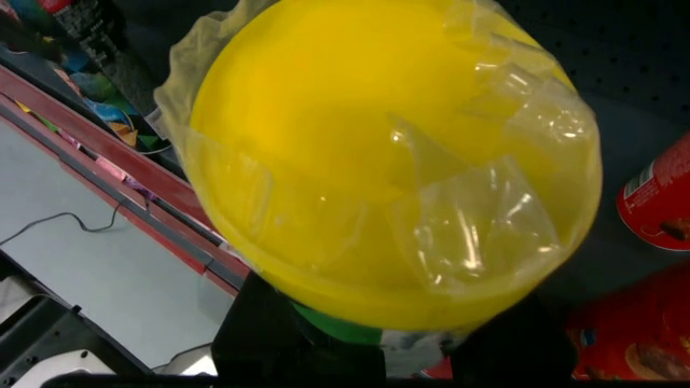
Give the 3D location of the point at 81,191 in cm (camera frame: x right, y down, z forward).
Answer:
(-106.1, -1.4, 143.2)

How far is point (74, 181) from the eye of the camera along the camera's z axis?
1454 millimetres

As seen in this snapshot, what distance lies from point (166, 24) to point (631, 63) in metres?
0.525

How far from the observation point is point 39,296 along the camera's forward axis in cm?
45.1

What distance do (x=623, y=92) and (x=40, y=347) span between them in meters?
0.698

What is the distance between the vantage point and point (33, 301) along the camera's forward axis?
0.445 metres

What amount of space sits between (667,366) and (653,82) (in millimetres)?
283

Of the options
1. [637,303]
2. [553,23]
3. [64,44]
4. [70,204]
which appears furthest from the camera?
[70,204]

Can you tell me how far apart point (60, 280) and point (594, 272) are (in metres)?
1.581

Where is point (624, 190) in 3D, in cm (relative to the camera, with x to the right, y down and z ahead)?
(22.7, -0.4, 28.3)

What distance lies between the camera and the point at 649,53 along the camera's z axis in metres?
0.307

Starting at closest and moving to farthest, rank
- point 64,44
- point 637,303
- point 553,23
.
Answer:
point 637,303
point 64,44
point 553,23

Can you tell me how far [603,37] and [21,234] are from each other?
1840mm

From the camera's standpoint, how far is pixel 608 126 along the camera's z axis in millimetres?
332

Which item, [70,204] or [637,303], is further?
[70,204]

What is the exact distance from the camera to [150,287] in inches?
48.43

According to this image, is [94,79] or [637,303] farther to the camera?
[94,79]

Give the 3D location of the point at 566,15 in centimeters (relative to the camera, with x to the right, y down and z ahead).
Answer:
(20.4, -16.3, 31.9)

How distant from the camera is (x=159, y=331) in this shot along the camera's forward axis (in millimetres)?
1165

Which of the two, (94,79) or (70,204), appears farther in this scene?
(70,204)

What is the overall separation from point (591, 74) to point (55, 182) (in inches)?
71.39

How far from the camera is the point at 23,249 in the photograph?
1.330 metres

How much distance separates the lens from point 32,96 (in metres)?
0.429
